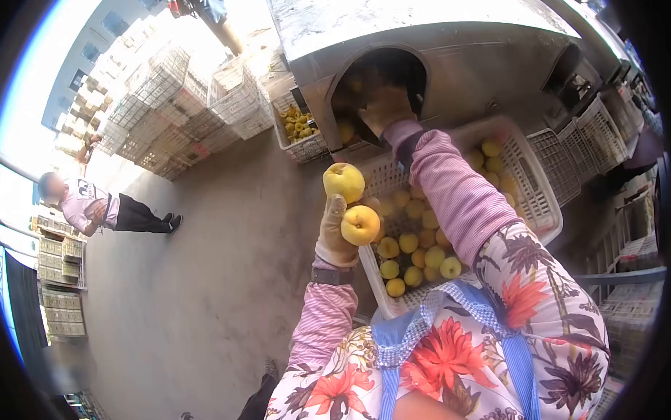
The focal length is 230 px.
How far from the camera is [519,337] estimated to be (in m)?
0.122

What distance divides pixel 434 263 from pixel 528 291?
1.520ft

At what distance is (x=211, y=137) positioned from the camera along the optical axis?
1.739m

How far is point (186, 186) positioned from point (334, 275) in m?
2.319

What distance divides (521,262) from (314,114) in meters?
0.336

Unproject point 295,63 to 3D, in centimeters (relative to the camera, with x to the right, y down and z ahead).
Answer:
(-5.2, -19.4, 24.9)

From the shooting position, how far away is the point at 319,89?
0.908 feet

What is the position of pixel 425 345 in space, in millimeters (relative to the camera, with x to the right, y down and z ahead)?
(99, 149, 199)

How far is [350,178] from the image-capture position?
12.58 inches

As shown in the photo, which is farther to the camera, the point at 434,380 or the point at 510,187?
the point at 510,187

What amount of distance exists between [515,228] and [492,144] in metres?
0.492

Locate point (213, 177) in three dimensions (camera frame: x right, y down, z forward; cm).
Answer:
(-117.9, -31.5, 192.1)

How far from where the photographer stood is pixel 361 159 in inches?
18.81

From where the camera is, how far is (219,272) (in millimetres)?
1620

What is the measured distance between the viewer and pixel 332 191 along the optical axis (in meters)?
0.326

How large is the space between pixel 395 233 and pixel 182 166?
2300mm

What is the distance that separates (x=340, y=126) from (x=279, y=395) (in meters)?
0.483

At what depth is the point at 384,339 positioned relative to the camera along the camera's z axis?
0.241m

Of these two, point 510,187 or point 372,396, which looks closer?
point 372,396

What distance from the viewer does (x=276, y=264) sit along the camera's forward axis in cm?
149.2
